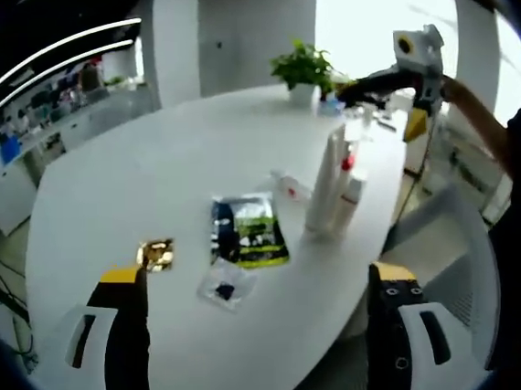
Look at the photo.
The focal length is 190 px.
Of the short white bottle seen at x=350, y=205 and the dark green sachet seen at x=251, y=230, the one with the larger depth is the dark green sachet.
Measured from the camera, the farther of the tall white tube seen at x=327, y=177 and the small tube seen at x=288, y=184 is the small tube.
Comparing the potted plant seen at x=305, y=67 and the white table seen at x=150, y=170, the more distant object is the potted plant.
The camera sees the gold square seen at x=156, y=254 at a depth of 10.8 inches.
